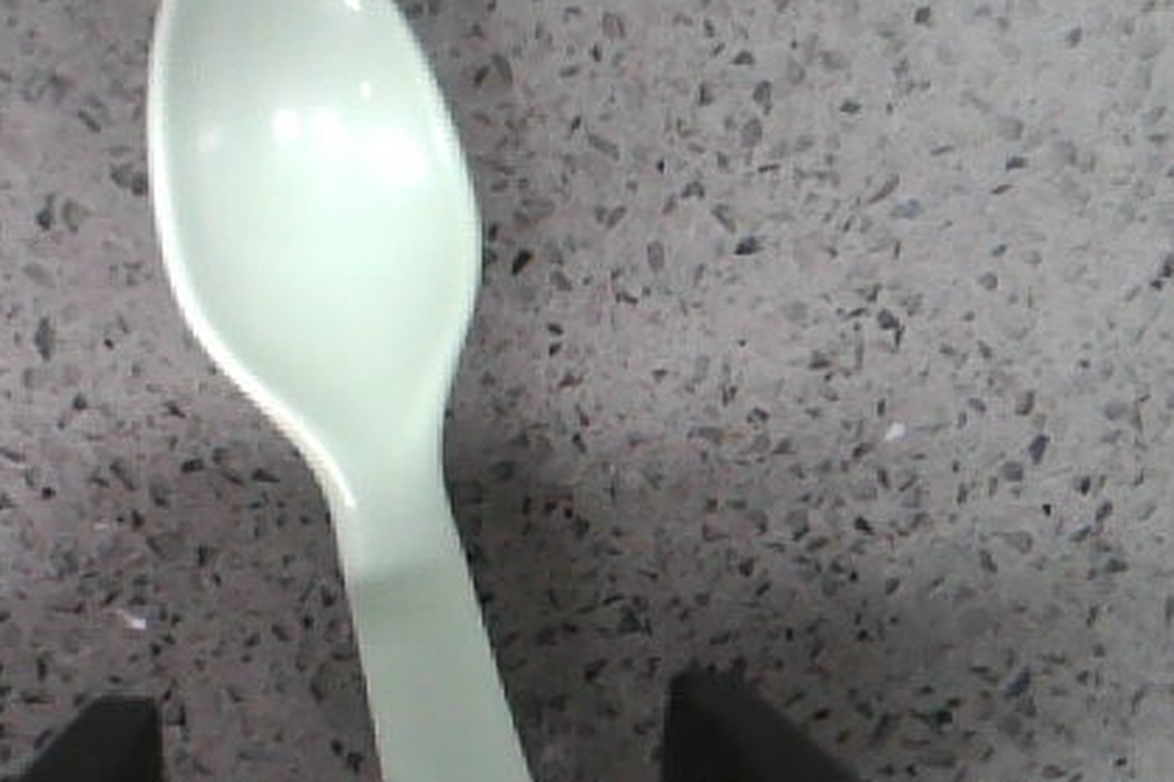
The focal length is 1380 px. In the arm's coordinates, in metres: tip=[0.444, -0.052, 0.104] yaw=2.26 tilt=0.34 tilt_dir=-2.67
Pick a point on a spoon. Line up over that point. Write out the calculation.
Spoon: pixel (309, 172)
Where the gripper would land: (392, 706)
Gap right in the picture ≈ -0.010 m
Gap up in the picture ≈ 0.054 m
Picture right, in the arm's axes = (cos(yaw), sin(yaw)) = (cos(2.26), sin(2.26)) = (-0.636, 0.772)
Picture up, in the arm's axes = (-sin(yaw), cos(yaw)) = (-0.772, -0.636)
Move = gap right × picture right + gap up × picture up = -0.010 × (-0.636, 0.772) + 0.054 × (-0.772, -0.636) = (-0.035, -0.042) m
Goal = tip + move = (0.444, -0.052) + (-0.035, -0.042) = (0.409, -0.094) m
Length of the move = √((-0.035)² + (-0.042)²) = 0.055 m
Lined up already (within 0.02 m)? 0.055 ≥ 0.02, so no
